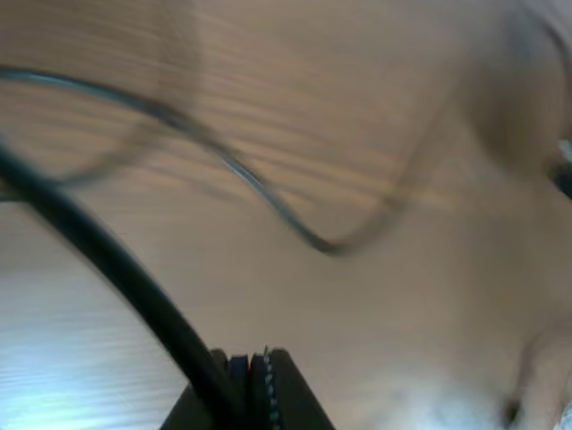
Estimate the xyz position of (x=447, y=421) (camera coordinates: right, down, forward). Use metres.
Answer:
(0.169, 0.217, 0.471)

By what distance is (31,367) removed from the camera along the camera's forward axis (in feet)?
0.812

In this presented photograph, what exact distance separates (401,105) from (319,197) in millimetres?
133

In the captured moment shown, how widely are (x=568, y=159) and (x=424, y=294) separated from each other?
326 mm

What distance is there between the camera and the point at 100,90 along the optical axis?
269mm

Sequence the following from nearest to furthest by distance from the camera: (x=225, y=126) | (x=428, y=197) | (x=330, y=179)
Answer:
(x=225, y=126) < (x=330, y=179) < (x=428, y=197)

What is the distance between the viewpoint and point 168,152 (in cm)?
29.6

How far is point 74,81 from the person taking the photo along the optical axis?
0.855ft

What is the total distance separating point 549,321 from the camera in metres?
0.588

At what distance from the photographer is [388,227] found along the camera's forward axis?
16.45 inches

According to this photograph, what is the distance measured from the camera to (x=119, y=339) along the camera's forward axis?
0.277 m

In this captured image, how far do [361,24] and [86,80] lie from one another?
0.248 m

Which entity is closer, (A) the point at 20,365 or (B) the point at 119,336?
(A) the point at 20,365

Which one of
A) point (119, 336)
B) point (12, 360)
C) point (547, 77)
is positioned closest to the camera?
point (12, 360)

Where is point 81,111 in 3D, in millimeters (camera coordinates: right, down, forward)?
(-128, -65, 263)

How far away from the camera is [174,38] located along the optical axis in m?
0.298

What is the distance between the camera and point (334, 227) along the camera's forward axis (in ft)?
1.250

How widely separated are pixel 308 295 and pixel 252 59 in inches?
7.59

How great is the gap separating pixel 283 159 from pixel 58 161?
0.545 feet

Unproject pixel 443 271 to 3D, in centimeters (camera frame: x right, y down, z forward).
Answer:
(16.1, 5.8, 46.5)

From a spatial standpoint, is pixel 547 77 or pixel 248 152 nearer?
pixel 248 152

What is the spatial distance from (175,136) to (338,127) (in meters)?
0.149
